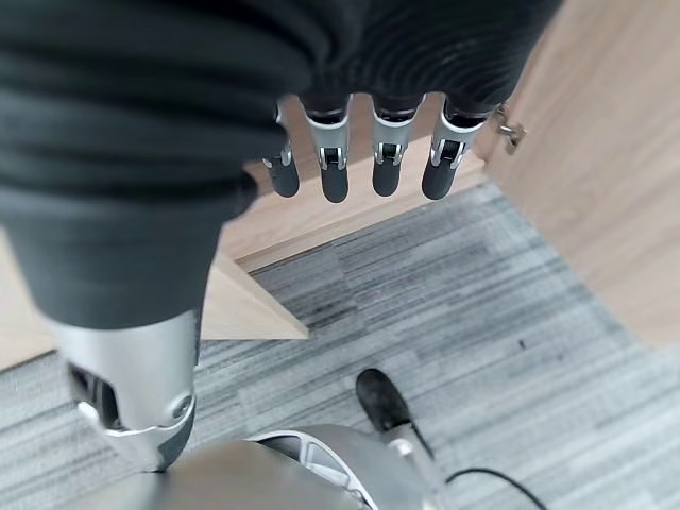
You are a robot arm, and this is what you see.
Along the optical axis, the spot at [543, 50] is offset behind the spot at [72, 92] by 41 centimeters.
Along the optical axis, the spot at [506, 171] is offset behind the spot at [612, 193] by 15 centimeters.
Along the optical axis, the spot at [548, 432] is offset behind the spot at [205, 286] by 48 centimeters.
